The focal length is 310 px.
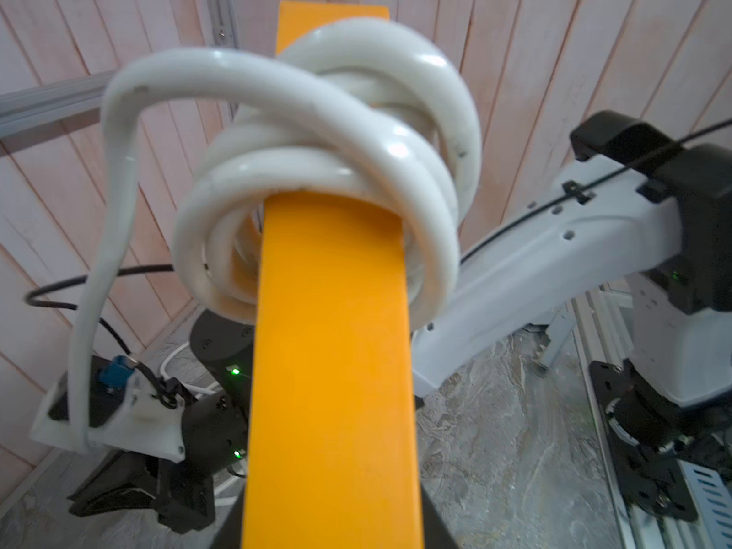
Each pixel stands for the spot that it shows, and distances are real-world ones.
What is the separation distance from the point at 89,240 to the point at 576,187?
577 millimetres

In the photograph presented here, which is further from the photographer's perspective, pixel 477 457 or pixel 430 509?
pixel 477 457

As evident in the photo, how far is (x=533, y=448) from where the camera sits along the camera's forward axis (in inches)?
17.26

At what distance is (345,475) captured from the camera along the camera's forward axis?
52 mm

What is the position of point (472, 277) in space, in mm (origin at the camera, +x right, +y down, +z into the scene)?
(73, 3, 225)

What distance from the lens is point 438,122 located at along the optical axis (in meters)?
0.066

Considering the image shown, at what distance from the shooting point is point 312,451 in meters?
0.052

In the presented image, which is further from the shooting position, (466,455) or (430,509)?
(466,455)

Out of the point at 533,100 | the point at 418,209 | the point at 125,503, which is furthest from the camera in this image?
the point at 533,100

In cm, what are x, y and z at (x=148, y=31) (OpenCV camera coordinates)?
(-34.3, -36.0, 45.4)

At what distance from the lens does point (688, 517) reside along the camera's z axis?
390 millimetres

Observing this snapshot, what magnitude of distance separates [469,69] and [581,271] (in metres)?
0.472

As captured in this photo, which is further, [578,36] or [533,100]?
[533,100]

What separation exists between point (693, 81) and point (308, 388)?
27.63 inches

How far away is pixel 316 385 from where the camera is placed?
0.055m

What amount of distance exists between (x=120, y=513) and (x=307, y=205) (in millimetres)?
496

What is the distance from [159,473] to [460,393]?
412mm

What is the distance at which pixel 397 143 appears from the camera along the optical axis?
5.5cm

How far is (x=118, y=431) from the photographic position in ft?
0.594

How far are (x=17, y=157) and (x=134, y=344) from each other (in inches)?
12.07

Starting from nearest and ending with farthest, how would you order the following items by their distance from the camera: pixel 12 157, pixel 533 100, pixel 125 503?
pixel 125 503 → pixel 12 157 → pixel 533 100

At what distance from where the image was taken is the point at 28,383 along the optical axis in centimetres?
35.3

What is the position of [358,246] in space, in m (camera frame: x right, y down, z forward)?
(-0.002, -0.005, 0.062)
